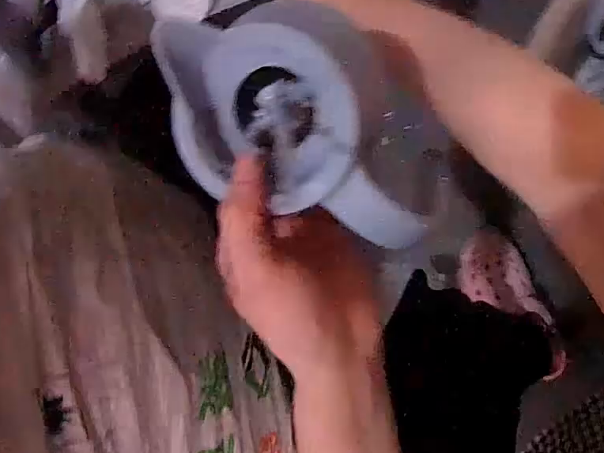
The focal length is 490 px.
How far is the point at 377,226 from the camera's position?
231 millimetres

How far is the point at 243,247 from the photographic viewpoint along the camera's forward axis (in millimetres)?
214

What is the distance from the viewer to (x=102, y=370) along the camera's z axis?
1.380 feet

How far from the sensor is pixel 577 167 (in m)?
0.209

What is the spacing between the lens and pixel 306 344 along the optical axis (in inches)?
8.77

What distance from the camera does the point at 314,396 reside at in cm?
23.5

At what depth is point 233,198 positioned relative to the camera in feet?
0.697

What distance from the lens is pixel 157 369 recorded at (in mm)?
475

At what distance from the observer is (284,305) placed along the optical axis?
217 mm
